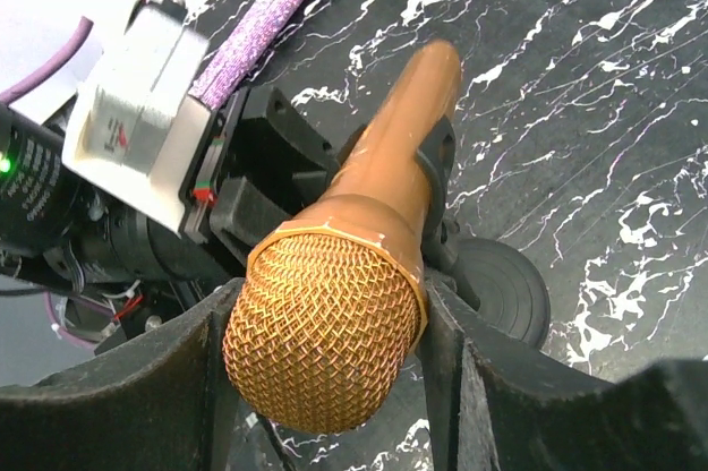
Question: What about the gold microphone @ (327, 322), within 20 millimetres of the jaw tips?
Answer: Nope

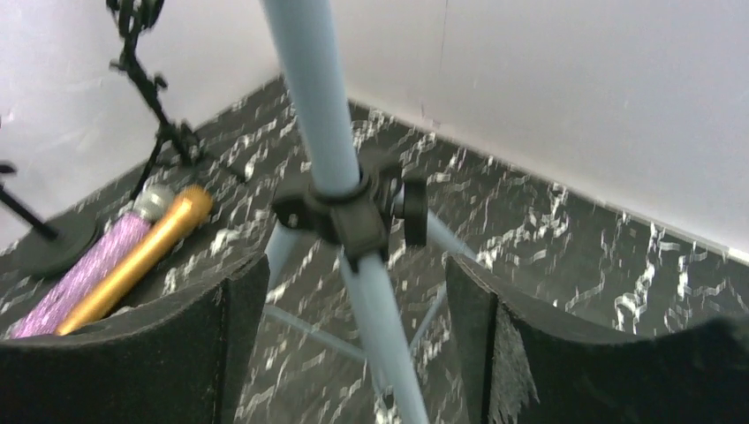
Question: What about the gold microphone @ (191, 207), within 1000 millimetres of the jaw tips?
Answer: Yep

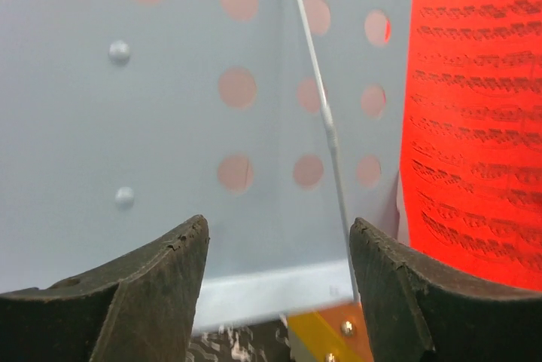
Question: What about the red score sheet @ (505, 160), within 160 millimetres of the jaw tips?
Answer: Nope

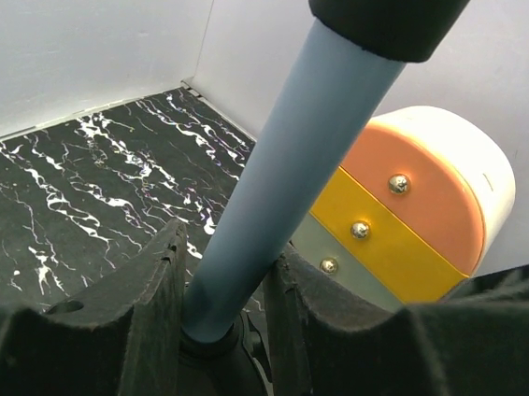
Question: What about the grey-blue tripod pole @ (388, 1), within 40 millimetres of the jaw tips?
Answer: Nope

